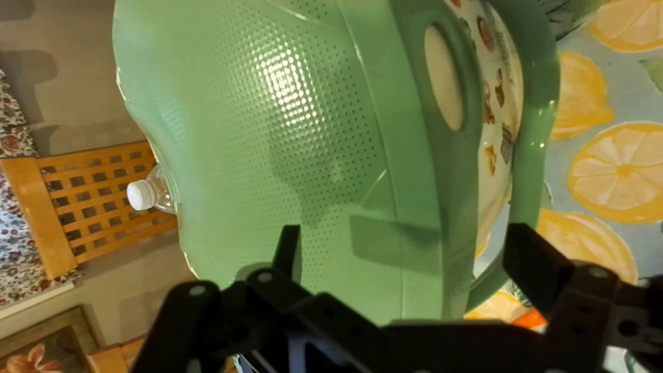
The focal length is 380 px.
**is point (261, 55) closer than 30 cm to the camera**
Yes

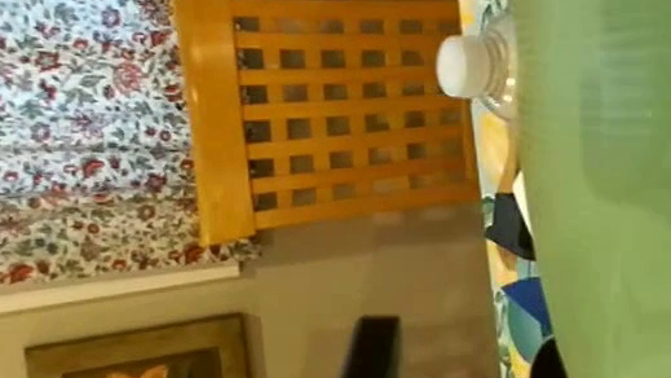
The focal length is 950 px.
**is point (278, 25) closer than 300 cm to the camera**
Yes

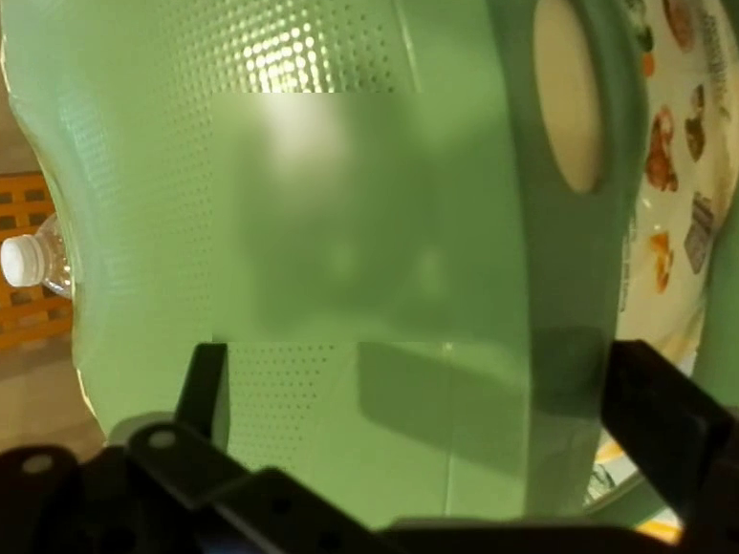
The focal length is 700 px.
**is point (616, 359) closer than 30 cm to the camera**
Yes

